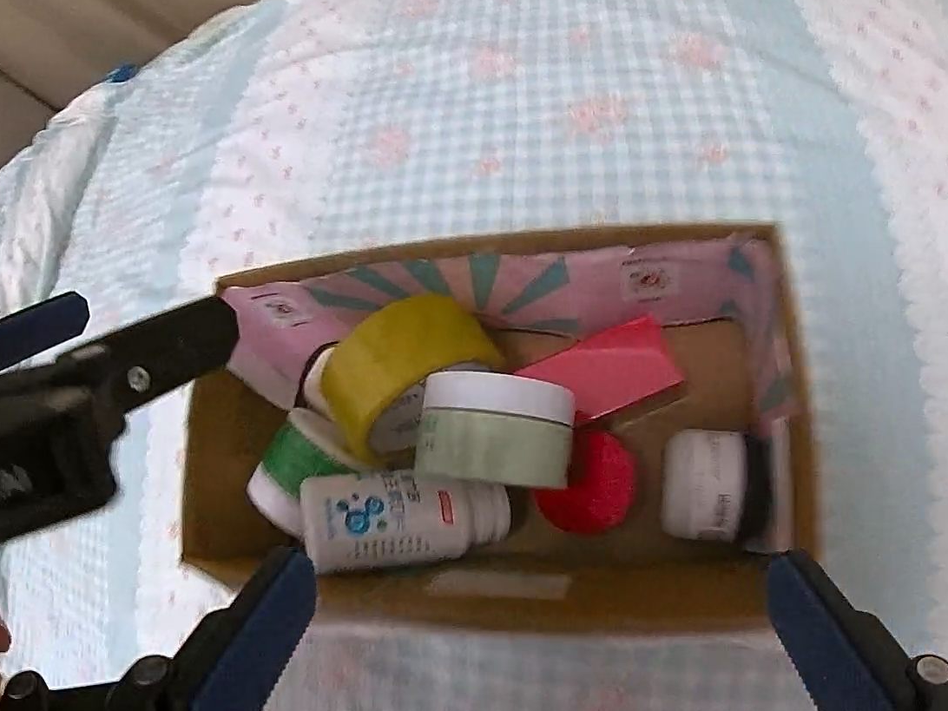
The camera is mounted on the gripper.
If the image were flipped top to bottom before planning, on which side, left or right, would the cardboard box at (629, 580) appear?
Right.
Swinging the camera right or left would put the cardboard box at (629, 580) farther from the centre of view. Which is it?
Left.
